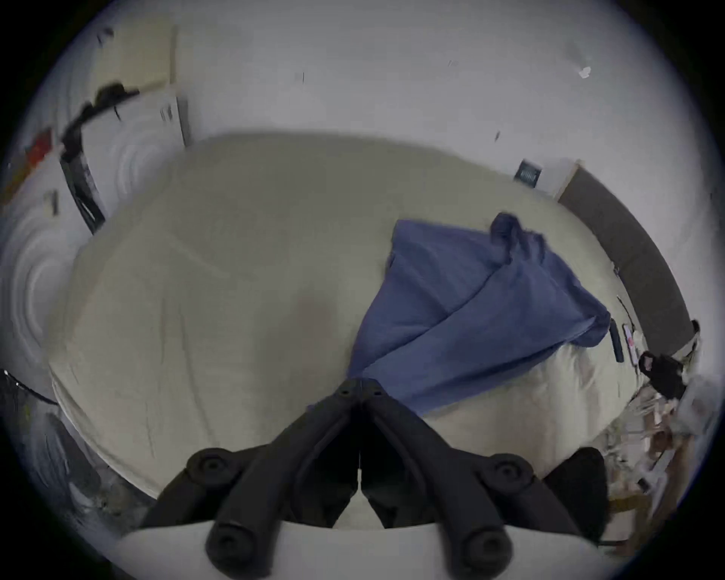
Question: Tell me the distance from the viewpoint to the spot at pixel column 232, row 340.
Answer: 0.21 m

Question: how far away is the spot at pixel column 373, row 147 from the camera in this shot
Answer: 0.67 m

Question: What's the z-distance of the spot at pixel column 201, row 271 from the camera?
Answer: 0.25 m

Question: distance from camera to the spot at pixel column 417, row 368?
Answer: 0.22 m

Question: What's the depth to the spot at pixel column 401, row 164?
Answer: 0.58 m

